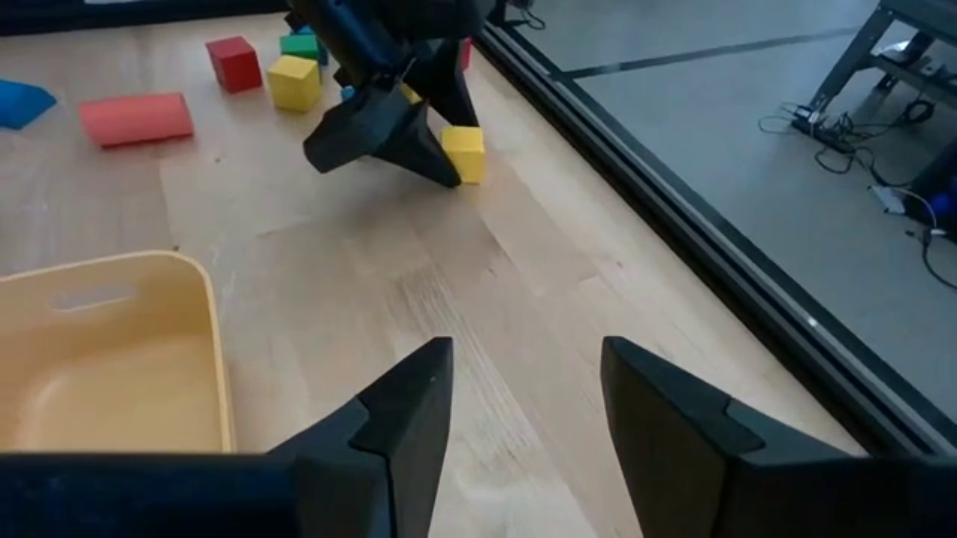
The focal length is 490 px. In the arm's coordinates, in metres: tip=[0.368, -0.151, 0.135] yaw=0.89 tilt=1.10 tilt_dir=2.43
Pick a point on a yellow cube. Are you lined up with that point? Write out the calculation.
Yellow cube: at (293, 72)
Where the gripper would land, going straight down: (484, 526)
Gap right in the image ≈ -0.152 m
Gap up in the image ≈ 0.307 m
Image right, in the arm's axes = (cos(yaw), sin(yaw)) = (cos(0.89), sin(0.89)) = (0.629, 0.777)
Image up, in the arm's axes = (-sin(yaw), cos(yaw)) = (-0.777, 0.629)
Move = gap right × image right + gap up × image up = -0.152 × (0.629, 0.777) + 0.307 × (-0.777, 0.629) = (-0.334, 0.075) m
Target = tip + move = (0.368, -0.151) + (-0.334, 0.075) = (0.034, -0.076) m
Length of the move = √((-0.334)² + 0.075²) = 0.342 m
Lined up (within 0.02 m)? 0.342 ≥ 0.02, so no
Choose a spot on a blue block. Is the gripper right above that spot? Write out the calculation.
Blue block: at (24, 99)
Where the gripper would land, going straight down: (484, 526)
Gap right in the image ≈ -0.330 m
Gap up in the image ≈ 0.259 m
Image right, in the arm's axes = (cos(yaw), sin(yaw)) = (cos(0.89), sin(0.89)) = (0.629, 0.777)
Image up, in the arm's axes = (-sin(yaw), cos(yaw)) = (-0.777, 0.629)
Move = gap right × image right + gap up × image up = -0.330 × (0.629, 0.777) + 0.259 × (-0.777, 0.629) = (-0.409, -0.093) m
Target = tip + move = (0.368, -0.151) + (-0.409, -0.093) = (-0.041, -0.244) m
Length of the move = √((-0.409)² + (-0.093)²) = 0.419 m
Lined up (within 0.02 m)? 0.419 ≥ 0.02, so no
